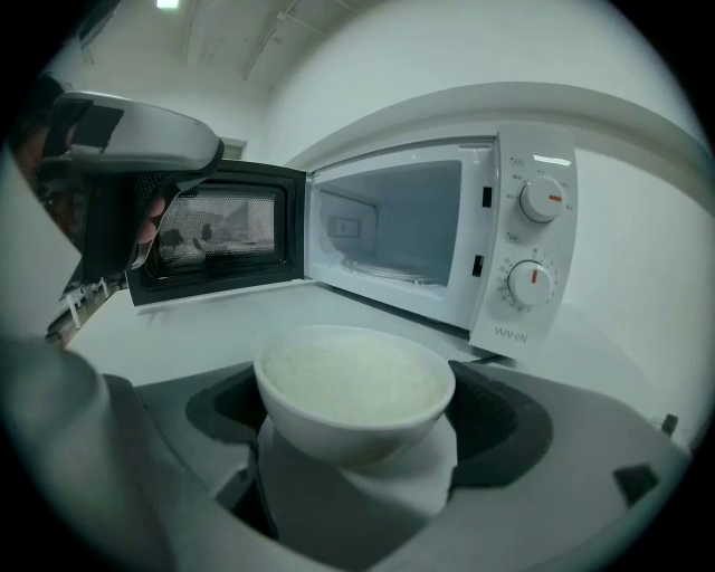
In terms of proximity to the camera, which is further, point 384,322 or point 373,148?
point 373,148

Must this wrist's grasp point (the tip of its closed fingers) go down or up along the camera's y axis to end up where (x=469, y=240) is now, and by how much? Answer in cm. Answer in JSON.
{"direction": "up", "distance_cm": 10.2}

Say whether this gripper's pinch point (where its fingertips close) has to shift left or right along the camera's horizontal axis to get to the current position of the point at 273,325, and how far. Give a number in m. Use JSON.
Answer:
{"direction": "left", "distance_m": 0.100}

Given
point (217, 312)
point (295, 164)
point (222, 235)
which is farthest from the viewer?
point (295, 164)

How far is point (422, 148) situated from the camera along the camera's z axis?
0.171m

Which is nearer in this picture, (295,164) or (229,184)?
(229,184)

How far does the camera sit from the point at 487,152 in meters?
0.127

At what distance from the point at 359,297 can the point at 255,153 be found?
2.491 meters

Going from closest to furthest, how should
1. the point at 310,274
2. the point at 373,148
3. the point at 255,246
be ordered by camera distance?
the point at 255,246 → the point at 310,274 → the point at 373,148

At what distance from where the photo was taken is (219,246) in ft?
0.811

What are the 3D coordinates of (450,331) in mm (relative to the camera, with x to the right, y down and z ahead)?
(127, 63, 209)

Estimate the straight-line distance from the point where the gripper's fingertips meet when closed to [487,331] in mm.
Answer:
149

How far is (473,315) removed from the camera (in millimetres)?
171

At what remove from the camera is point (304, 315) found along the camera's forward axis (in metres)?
0.231

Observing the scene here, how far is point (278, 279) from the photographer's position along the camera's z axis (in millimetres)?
328

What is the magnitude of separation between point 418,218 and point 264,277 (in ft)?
1.334

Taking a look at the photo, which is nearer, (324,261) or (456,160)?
(456,160)

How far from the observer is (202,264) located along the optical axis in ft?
0.762

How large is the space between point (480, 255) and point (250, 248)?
0.362 metres

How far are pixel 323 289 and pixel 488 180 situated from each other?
312 millimetres

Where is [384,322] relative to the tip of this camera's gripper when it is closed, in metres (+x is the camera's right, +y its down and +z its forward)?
(0.045, -0.001, 0.123)

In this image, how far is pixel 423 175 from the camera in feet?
0.693

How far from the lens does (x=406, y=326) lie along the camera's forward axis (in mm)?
221

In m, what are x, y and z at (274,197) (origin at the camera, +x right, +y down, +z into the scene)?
(-0.158, -0.167, 0.282)

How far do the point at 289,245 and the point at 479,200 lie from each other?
32.1 centimetres

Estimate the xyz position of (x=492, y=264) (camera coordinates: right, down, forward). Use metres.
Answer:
(0.129, -0.020, 0.137)

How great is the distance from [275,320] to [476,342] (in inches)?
9.73
